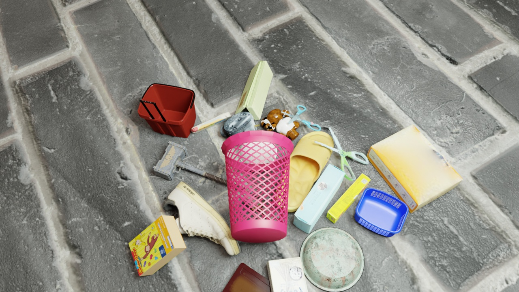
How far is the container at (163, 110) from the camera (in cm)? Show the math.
Opposite edges: (137, 110), (195, 110)
Actual size parallel to the image plane ≈ 16.2 cm
Apparent size = 195 − 137 = 58 px
Focal length ≈ 370 px
Distance = focal length × actual size ÷ apparent size = 370 × 16.2 ÷ 58 = 103.3 cm
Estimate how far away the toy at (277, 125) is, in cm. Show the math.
Opposite edges: (261, 119), (299, 134)
Actual size parallel to the image plane ≈ 11.6 cm
Apparent size = √((299 − 261)² + (134 − 119)²) = 41 px
Distance = focal length × actual size ÷ apparent size = 370 × 11.6 ÷ 41 = 104.7 cm
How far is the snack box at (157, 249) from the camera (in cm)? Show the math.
Opposite edges: (134, 264), (178, 229)
Actual size parallel to the image plane ≈ 13.6 cm
Apparent size = √((178 − 134)² + (264 − 229)²) = 56 px
Distance = focal length × actual size ÷ apparent size = 370 × 13.6 ÷ 56 = 89.9 cm
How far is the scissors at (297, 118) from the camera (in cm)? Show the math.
Opposite edges: (288, 120), (321, 128)
Actual size parallel to the image plane ≈ 9.9 cm
Apparent size = √((321 − 288)² + (128 − 120)²) = 34 px
Distance = focal length × actual size ÷ apparent size = 370 × 9.9 ÷ 34 = 107.7 cm
